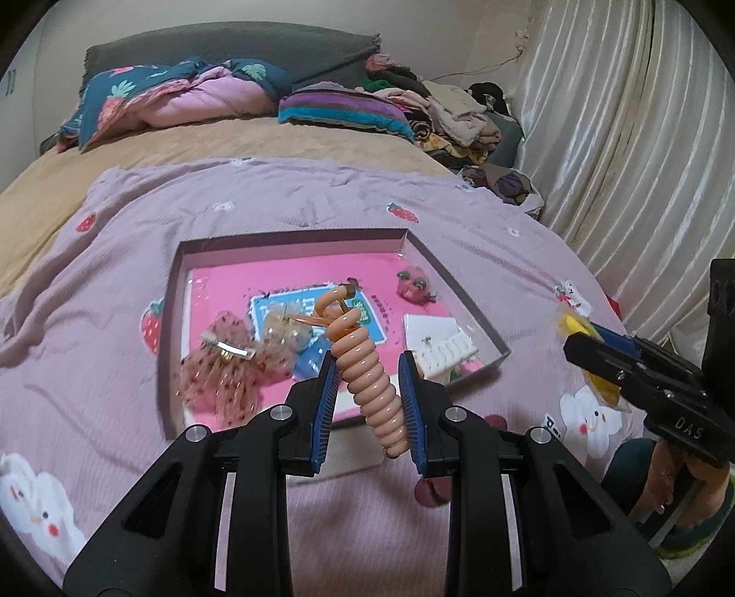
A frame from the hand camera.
Q: Please report the distance between the lens and the dotted bow clip at (221, 363).
(A) 0.19 m
(B) 0.40 m
A: (A) 0.19 m
Q: Say the depth of the shallow box at (175, 285).
(A) 0.24 m
(B) 0.42 m
A: (A) 0.24 m
Q: Compared to the white comb clip at (448, 352), how much farther from the lens is pixel (476, 328)?
(A) 0.06 m
(B) 0.02 m
(C) 0.03 m
A: (A) 0.06 m
Q: Camera distance of the peach spiral hair clip at (363, 368)?
(A) 0.22 m
(B) 0.11 m
(C) 0.44 m
A: (B) 0.11 m
Q: Checking: how far is the dark red hair clip at (432, 492) from my camera right now?
(A) 0.57 m
(B) 1.02 m
(C) 0.18 m
(D) 0.32 m
A: (C) 0.18 m
Q: I'd like the distance from the camera to pixel (184, 312).
(A) 0.10 m
(B) 0.07 m
(C) 0.24 m
(D) 0.16 m
A: (C) 0.24 m
